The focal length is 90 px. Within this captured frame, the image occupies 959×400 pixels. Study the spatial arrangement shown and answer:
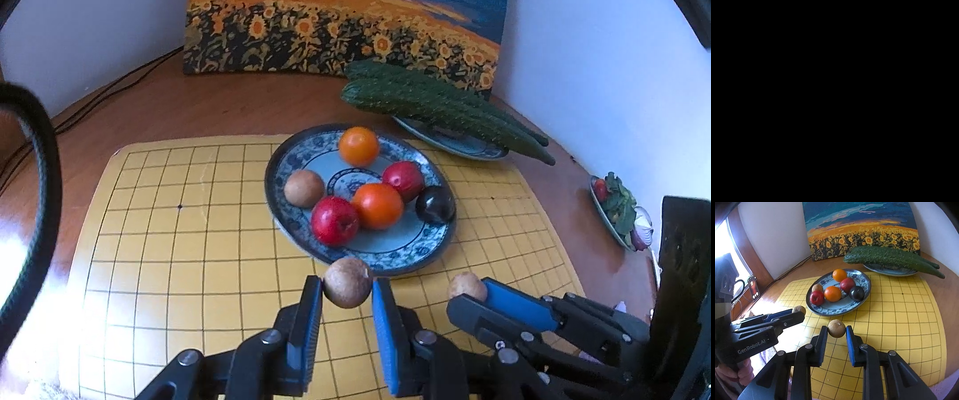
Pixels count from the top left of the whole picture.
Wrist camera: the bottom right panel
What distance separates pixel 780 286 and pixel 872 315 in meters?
0.407

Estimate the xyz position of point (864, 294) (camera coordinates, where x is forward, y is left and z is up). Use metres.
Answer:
(0.160, -0.047, 0.017)

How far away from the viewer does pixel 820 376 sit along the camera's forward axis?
11.0cm

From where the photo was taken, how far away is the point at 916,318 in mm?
119

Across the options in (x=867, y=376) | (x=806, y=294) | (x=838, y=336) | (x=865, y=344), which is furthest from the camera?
(x=806, y=294)

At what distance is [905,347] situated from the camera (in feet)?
0.329

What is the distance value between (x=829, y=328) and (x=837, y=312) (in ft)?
0.181

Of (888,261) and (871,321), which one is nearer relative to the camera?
(871,321)

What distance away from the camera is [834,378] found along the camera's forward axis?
104 mm

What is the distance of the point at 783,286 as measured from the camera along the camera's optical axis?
0.357 metres

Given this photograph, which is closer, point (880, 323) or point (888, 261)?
point (880, 323)

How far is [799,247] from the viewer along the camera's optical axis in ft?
1.417

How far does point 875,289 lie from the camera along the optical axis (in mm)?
189

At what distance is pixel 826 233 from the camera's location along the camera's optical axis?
0.322m

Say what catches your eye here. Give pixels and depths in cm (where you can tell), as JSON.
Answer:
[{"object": "blue-patterned oval plate", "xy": [861, 302], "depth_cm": 15.7}, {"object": "phone", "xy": [754, 290]}]

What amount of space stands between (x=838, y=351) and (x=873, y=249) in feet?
0.838

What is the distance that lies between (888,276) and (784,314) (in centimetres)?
24.6

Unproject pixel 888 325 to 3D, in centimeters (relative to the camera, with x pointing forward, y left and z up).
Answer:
(13.3, -8.3, -3.3)
